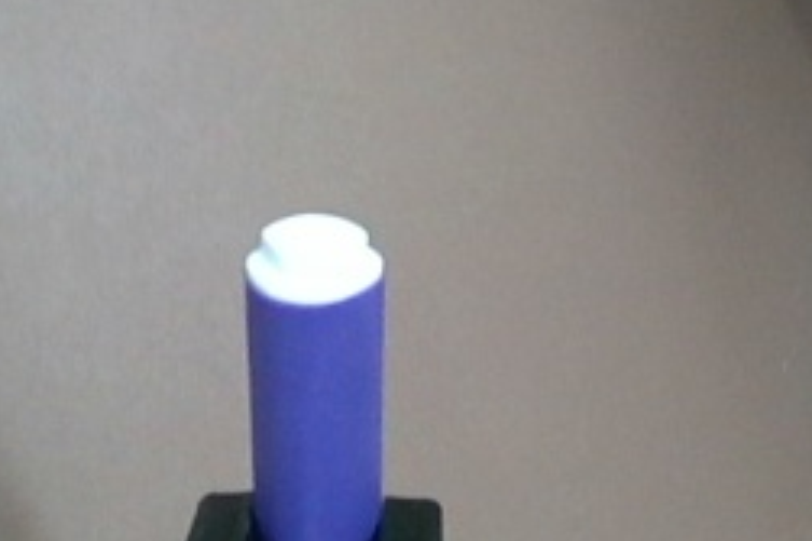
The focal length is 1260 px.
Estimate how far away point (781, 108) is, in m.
0.44
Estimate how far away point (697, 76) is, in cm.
43.6
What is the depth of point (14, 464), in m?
0.34
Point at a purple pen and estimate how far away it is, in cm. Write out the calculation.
Position in the image: (315, 273)
Opposite edges: (260, 539), (373, 539)
Span in pixels = 373 - 260 = 113 px
Real span: about 1.3 cm
Depth = focal length * real span / span in pixels = 1260 * 1.3 / 113 = 14.5 cm
